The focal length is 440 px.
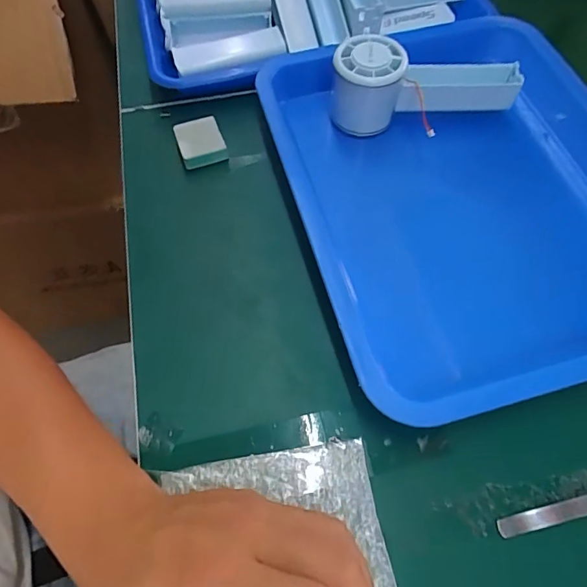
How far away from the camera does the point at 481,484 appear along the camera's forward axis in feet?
0.862

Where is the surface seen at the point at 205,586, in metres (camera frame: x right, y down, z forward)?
(-0.034, 0.113, 0.170)

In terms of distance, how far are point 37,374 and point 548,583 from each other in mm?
320

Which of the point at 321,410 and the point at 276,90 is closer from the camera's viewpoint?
the point at 321,410

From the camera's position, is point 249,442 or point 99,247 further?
point 99,247

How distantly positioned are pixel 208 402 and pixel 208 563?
0.115 m

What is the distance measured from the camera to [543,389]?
0.838ft

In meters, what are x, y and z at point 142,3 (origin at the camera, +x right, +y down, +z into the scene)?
(-0.153, -0.293, 0.446)

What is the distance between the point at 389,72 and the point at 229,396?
26.8 cm

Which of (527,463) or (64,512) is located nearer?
(64,512)

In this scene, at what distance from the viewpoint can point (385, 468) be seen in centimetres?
26.6

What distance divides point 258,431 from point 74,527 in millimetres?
108

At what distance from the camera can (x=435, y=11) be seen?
1.413 feet

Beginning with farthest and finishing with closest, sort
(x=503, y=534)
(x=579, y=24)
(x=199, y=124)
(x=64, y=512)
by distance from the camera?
(x=579, y=24)
(x=199, y=124)
(x=503, y=534)
(x=64, y=512)

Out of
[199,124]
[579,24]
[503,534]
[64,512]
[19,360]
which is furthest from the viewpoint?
[579,24]

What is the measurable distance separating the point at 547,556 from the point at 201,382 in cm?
22.3

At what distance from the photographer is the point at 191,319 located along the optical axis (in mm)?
313

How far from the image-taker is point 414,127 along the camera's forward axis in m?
0.393

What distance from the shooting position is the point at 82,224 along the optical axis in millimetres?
769

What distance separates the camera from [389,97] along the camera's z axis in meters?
0.355

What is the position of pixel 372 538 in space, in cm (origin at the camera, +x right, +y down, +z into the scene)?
(4.3, 13.5, 24.3)

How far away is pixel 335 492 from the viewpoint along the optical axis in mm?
260

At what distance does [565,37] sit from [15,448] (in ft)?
3.100
